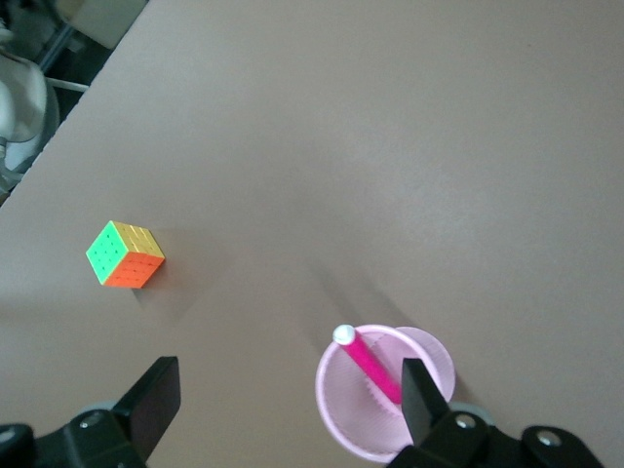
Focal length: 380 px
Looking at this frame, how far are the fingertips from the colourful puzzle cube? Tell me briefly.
367 millimetres.
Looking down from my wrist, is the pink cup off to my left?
No.
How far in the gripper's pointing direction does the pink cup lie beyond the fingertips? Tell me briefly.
Estimated 133 millimetres.
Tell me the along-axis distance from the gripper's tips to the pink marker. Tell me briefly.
Estimated 95 millimetres.
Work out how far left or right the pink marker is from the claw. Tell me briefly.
Maybe 33 millimetres right.
